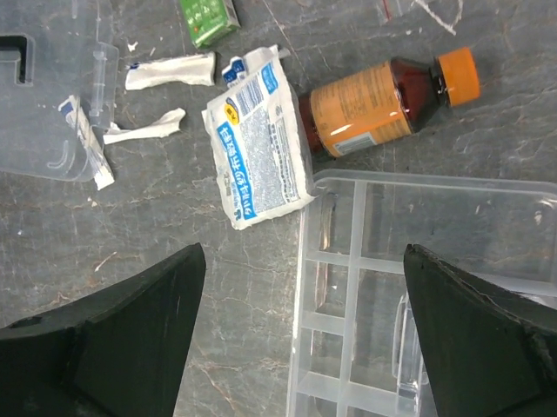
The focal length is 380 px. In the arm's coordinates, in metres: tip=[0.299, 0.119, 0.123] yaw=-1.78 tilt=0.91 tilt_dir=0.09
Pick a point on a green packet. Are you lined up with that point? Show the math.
Green packet: at (223, 23)
Going straight down, the gripper lands at: (363, 230)
Offset right in the picture ≈ -0.095 m
Offset up in the picture ≈ 0.144 m
Picture right, in the arm's axes = (cos(yaw), sin(yaw)) = (cos(-1.78), sin(-1.78)) = (-0.208, -0.978)
Picture up, in the arm's axes = (-sin(yaw), cos(yaw)) = (0.978, -0.208)
Move = offset right * picture right + offset up * picture up = -0.095 * (-0.208, -0.978) + 0.144 * (0.978, -0.208) = (0.161, 0.063) m
Target = tip + move = (0.299, 0.119) + (0.161, 0.063) = (0.460, 0.182) m
Distance to move = sqrt(0.161^2 + 0.063^2) = 0.173 m
Lined up (within 0.02 m)? 0.173 >= 0.02, so no
